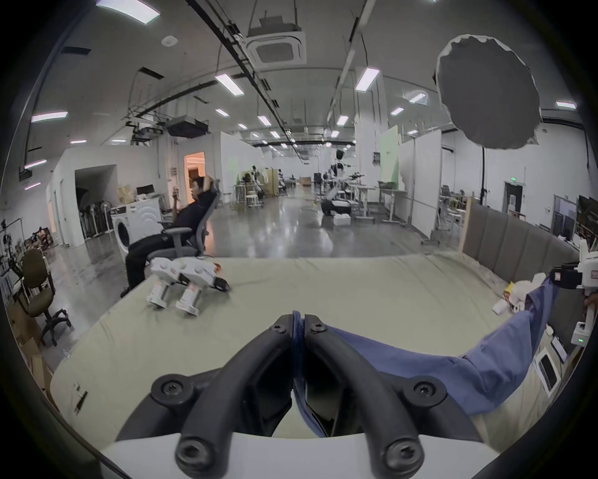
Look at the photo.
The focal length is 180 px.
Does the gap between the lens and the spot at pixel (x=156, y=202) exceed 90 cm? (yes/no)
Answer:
Yes.
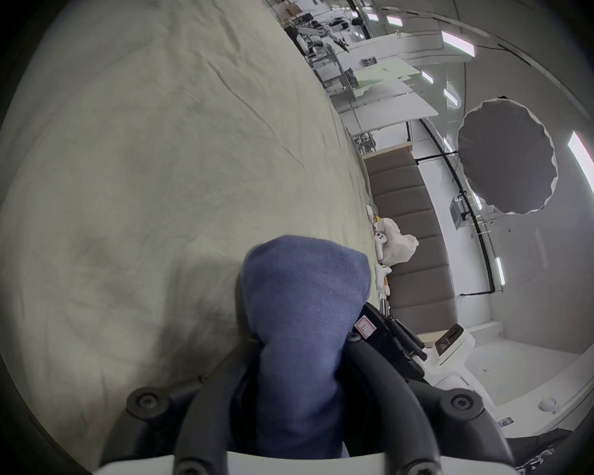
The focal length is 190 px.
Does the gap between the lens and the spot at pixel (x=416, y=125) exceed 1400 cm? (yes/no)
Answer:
No.
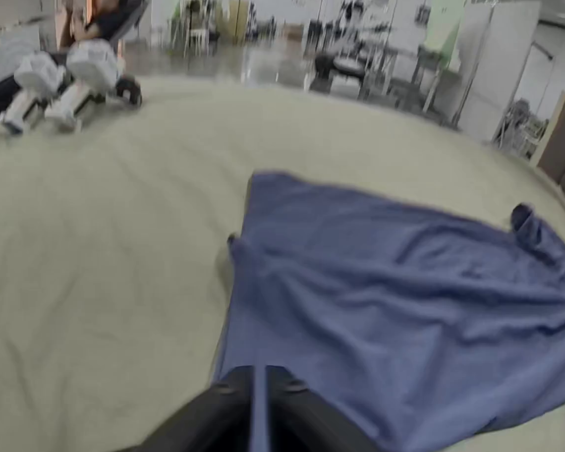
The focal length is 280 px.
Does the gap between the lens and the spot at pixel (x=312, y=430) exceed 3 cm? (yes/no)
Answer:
Yes.
